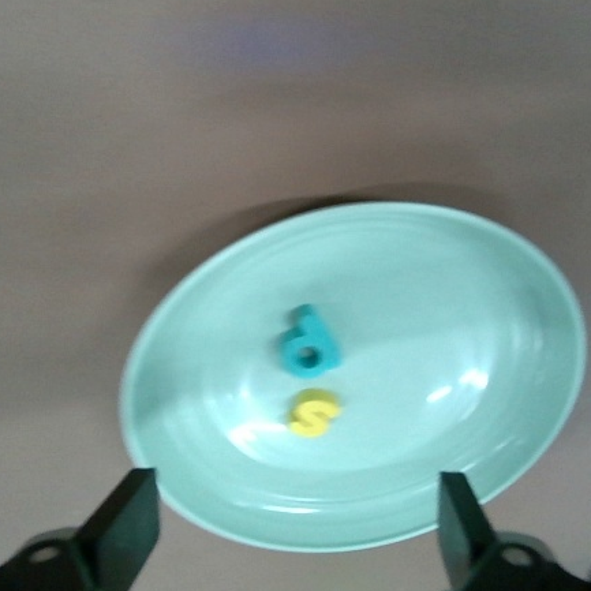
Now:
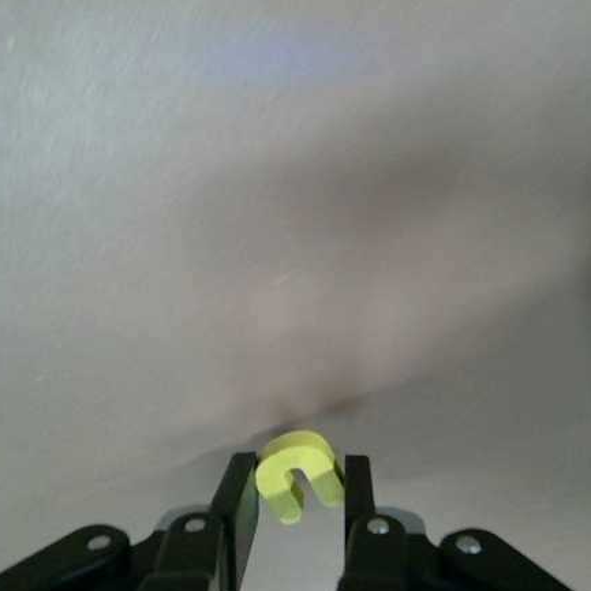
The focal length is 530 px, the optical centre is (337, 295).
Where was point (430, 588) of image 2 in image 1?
on the gripper
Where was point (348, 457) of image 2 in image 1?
on the gripper
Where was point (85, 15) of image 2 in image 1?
out of view
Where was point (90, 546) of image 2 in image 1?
on the gripper
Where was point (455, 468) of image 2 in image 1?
out of view
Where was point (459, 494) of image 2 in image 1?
[3, 503]
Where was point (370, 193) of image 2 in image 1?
out of view
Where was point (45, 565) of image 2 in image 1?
on the gripper
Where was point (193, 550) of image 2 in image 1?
on the gripper
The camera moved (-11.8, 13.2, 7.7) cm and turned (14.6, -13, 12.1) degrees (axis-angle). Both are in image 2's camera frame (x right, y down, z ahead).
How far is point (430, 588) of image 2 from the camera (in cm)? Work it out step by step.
Same point in image 1: it moves with the camera, so can't triangulate
Depth ~ 10.6 cm
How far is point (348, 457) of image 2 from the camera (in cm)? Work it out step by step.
Same point in image 1: it moves with the camera, so can't triangulate
Depth ~ 15.5 cm
